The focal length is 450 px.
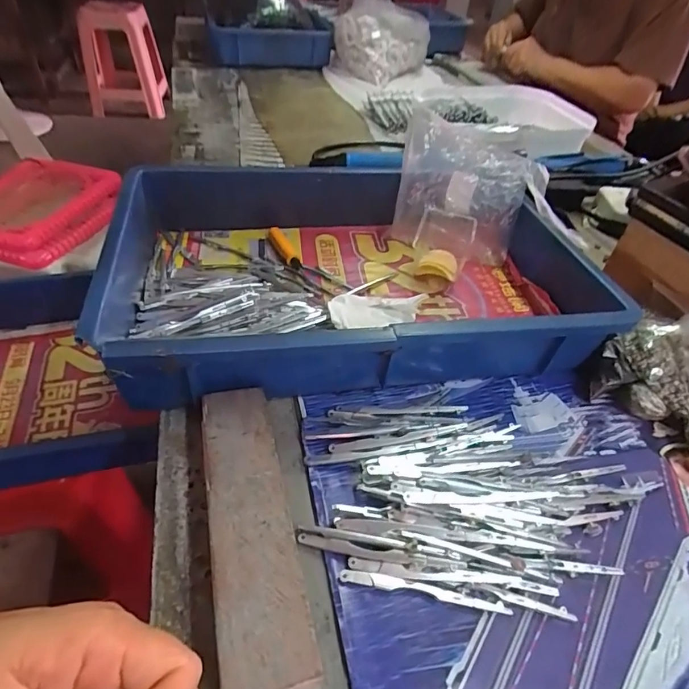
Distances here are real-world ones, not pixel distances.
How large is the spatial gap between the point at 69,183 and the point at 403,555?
1.18m

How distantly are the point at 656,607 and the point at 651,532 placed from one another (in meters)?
0.05

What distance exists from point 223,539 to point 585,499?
0.817 feet

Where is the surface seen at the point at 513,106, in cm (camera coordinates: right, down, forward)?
(33.2, -46.8, 88.8)

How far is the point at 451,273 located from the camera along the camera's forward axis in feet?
1.58

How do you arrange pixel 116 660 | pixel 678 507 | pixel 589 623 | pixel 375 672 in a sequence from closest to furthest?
pixel 116 660, pixel 375 672, pixel 589 623, pixel 678 507

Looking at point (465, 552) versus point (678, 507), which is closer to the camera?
point (465, 552)

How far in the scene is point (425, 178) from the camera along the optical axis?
52.0 cm

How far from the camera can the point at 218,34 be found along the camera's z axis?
1.15 meters

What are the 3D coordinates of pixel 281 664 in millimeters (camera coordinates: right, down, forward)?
(-30, 154, 218)

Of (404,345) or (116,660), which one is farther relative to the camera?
(404,345)

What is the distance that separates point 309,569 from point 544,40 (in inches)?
49.50

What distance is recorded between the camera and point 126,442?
435 mm

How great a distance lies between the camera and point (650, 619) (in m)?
0.28

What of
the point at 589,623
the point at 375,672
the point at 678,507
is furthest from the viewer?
the point at 678,507

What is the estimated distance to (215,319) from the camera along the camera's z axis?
37.5 centimetres

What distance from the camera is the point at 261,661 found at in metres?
0.22

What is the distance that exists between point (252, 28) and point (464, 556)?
122.4 centimetres

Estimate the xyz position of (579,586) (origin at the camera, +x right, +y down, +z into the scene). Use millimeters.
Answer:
(149, 153, 287)

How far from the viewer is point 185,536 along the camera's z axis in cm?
28.7

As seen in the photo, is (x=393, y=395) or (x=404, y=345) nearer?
(x=404, y=345)

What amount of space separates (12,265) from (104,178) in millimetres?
297

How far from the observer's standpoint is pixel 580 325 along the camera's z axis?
1.170 feet
